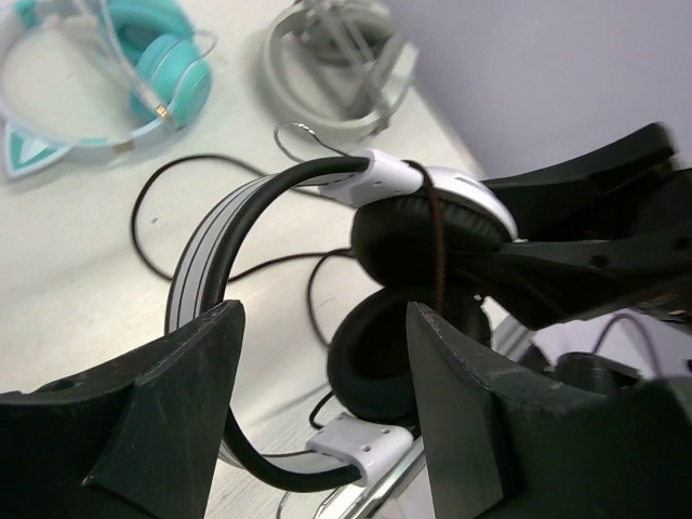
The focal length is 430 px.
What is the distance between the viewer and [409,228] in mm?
225

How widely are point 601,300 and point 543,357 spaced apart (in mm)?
394

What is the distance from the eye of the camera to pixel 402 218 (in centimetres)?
22.2

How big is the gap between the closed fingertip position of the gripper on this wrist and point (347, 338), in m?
0.11

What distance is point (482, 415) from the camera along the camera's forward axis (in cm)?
6.7

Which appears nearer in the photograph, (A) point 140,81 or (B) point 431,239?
(B) point 431,239

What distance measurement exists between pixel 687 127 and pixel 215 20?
1.940 feet

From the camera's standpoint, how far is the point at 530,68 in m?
0.59

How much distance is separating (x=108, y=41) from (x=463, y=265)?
382 mm

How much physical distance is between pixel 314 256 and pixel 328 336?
0.294ft

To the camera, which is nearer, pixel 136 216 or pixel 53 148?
pixel 53 148

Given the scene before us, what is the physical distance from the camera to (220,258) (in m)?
0.15

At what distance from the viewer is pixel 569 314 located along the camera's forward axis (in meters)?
0.24

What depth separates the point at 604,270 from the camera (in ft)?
0.68

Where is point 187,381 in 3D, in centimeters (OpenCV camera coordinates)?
(-3.5, 2.7, 9.8)

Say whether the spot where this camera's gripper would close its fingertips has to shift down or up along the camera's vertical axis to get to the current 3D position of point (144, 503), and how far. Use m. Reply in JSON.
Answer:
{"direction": "down", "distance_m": 0.029}

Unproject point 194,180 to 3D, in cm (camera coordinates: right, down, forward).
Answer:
(-14.9, -8.7, 43.9)

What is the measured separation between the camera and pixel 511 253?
0.23 m

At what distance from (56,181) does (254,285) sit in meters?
0.20

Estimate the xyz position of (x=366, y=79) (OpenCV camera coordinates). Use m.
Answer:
(0.034, -0.220, 0.505)

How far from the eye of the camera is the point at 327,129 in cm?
49.4

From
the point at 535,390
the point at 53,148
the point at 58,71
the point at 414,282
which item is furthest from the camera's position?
the point at 58,71

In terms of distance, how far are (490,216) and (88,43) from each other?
44.8 centimetres

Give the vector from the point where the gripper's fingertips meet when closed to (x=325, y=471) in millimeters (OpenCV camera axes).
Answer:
(0, 74, 35)

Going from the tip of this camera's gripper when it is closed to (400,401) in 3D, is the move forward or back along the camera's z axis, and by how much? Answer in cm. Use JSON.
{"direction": "forward", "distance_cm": 6.9}

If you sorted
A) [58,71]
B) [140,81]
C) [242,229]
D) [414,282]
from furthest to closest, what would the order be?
[58,71] > [140,81] > [414,282] > [242,229]

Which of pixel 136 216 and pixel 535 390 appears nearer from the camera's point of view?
pixel 535 390
